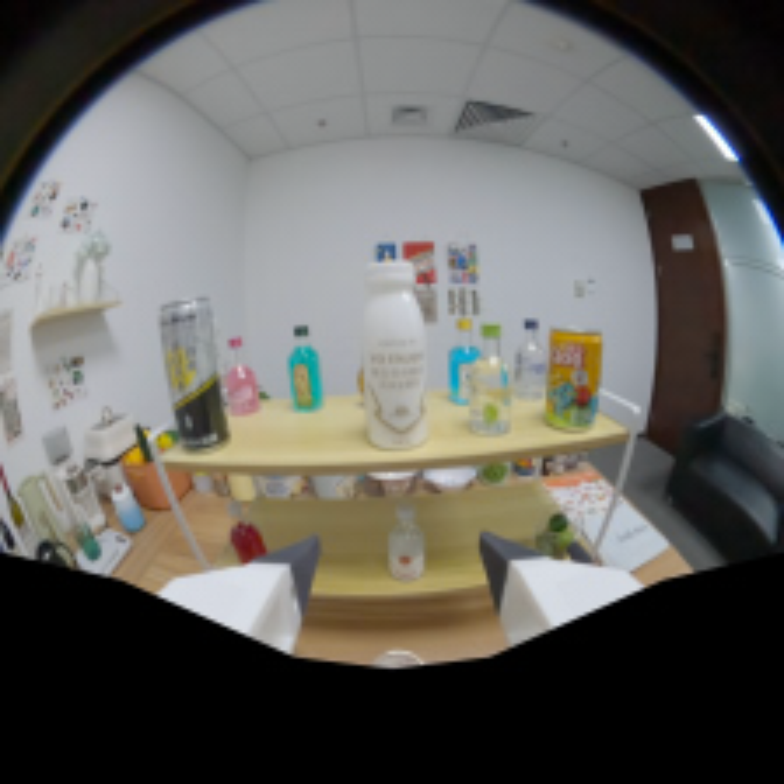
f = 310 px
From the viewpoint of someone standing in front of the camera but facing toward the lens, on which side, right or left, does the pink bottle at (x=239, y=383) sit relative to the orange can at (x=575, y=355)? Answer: Right.
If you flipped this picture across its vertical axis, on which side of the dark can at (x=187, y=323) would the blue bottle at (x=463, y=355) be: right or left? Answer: Left.
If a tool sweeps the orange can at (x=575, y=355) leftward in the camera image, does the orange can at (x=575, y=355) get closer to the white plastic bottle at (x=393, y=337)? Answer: Yes.
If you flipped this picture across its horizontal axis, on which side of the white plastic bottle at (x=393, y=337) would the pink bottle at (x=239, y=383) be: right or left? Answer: Left.
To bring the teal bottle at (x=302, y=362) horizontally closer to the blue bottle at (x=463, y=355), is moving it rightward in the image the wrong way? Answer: No.
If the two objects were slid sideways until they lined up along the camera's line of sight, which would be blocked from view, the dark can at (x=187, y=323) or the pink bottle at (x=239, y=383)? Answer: The pink bottle.
